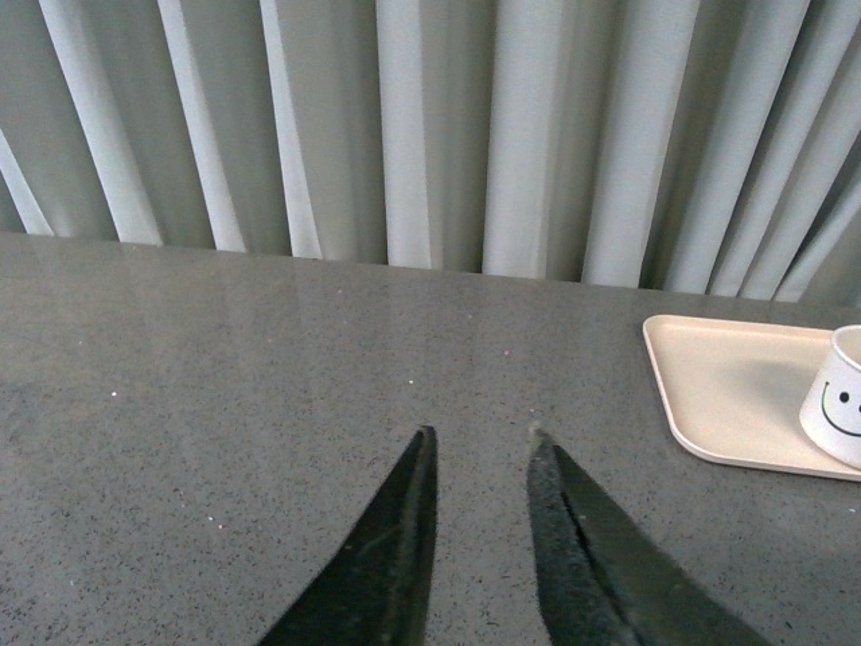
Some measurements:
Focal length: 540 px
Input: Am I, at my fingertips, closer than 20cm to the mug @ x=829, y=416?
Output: nope
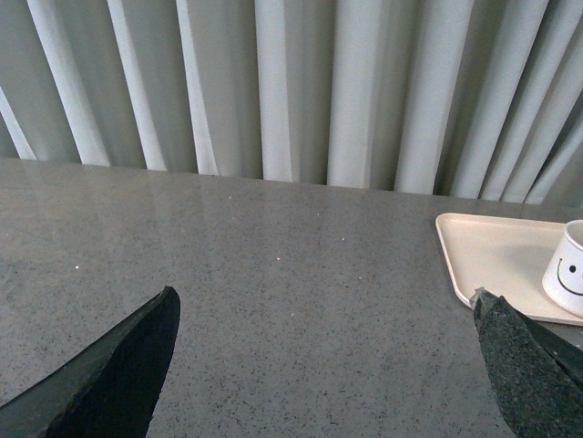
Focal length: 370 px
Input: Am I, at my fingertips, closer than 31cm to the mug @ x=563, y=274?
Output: nope
